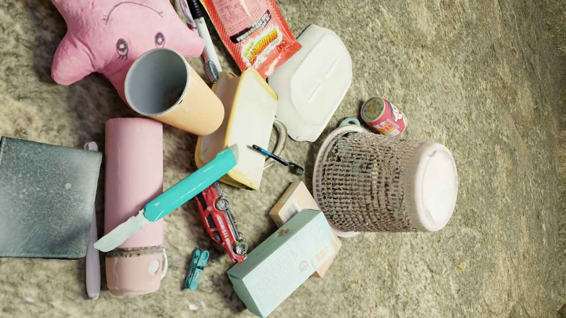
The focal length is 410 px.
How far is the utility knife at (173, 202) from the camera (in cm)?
46.9
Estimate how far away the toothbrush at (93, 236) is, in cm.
46.2
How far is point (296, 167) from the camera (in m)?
0.642
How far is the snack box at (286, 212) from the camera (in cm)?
71.1
